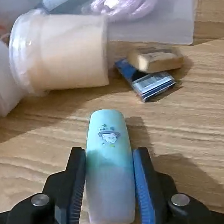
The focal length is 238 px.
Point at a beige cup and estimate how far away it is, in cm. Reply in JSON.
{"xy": [64, 51], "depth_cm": 15.3}
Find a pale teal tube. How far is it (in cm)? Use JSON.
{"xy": [109, 168], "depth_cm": 10.5}
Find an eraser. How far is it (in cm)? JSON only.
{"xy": [155, 58], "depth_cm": 16.5}
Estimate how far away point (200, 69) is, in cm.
17.4
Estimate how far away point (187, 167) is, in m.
0.122
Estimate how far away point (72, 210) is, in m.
0.073
